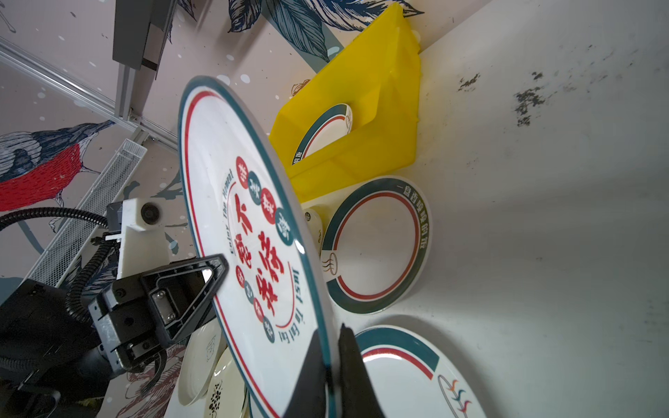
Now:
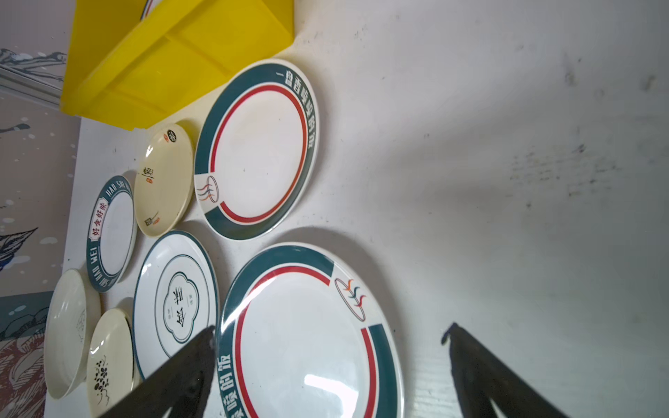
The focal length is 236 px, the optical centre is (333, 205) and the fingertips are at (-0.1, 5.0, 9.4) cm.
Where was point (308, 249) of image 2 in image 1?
[415, 338]
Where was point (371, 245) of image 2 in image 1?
[477, 352]
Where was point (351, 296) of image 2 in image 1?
[455, 398]
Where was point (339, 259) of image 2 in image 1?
[445, 358]
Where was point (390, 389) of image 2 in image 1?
out of view
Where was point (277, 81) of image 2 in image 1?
[396, 191]
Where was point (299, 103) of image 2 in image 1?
[414, 211]
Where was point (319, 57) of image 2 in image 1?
[434, 177]
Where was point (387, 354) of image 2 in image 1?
out of view
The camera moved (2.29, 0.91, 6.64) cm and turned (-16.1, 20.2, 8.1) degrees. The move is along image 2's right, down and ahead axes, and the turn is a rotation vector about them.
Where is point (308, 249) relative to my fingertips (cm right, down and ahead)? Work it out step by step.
Match in image 1: (415, 338)
Lens distortion: small
Corrected for the turn = (415, 338) rotated by (16.1, -20.2, -8.1) degrees = (336, 250)
Disparity in x = 336 - 308 = 28 px
Pixels from centre = 336 - 333 = 3 px
Depth = (focal length * move right - pixels from centre * move ahead) / disparity = (236 * 2.29 - 3 * 6.64) / 28 = (540.44 - 19.92) / 28 = 520.52 / 28 = 18.6 cm
Right of the camera ≈ -2.0 cm
Down from the camera ≈ 3.2 cm
From the fingertips = (right, down, depth) - fingertips = (-2.0, 3.2, 18.6) - (-0.1, 5.0, 9.4) = (-1.9, -1.8, 9.2) cm
Between the fingers? no
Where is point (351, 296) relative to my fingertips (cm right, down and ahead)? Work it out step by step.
Match in image 1: (455, 398)
Lens distortion: small
Corrected for the turn = (455, 398) rotated by (16.1, -20.2, -8.1) degrees = (368, 284)
Disparity in x = 368 - 351 = 17 px
Pixels from centre = 368 - 333 = 35 px
Depth = (focal length * move right - pixels from centre * move ahead) / disparity = (236 * 2.29 - 35 * 6.64) / 17 = (540.44 - 232.4) / 17 = 308.04 / 17 = 18.1 cm
Right of the camera ≈ 1.4 cm
Down from the camera ≈ 6.5 cm
From the fingertips = (right, down, depth) - fingertips = (1.4, 6.5, 18.1) - (-0.1, 5.0, 9.4) = (1.5, 1.5, 8.7) cm
Between the fingers? no
